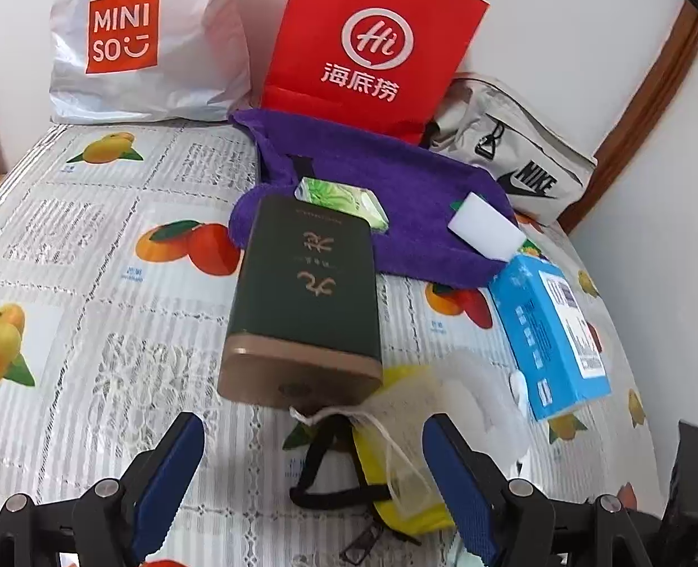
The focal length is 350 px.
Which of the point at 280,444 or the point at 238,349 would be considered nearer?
the point at 238,349

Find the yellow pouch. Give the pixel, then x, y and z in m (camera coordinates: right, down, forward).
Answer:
(424, 523), at (0.045, 0.128, 0.152)

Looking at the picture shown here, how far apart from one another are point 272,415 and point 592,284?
635mm

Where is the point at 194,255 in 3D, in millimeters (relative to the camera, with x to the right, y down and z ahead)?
(-115, -23, 240)

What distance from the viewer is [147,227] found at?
241mm

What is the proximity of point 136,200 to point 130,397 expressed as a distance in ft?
0.581

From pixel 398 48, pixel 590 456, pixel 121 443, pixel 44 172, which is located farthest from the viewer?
pixel 398 48

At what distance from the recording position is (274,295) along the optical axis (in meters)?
0.169

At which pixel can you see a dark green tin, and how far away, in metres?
(308, 296), 0.176 metres

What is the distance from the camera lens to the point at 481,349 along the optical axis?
0.299m

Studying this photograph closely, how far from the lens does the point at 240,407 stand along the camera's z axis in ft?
0.607

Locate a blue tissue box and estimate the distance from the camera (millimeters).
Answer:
(550, 330), 272 millimeters

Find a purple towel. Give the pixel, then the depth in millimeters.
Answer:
[404,189], 417 millimeters

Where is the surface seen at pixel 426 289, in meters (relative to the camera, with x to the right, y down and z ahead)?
(0.071, 0.004, 0.313)

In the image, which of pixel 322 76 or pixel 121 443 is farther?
pixel 322 76

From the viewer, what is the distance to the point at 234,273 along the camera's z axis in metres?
0.244

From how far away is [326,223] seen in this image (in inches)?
8.64

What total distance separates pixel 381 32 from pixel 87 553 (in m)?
0.479

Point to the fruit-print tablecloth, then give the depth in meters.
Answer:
(66, 273), 0.187 meters

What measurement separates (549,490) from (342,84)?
496 millimetres

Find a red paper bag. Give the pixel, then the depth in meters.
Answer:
(375, 37), 0.343 meters

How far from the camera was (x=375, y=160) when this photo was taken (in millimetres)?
433

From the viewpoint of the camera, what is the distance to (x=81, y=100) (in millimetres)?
271
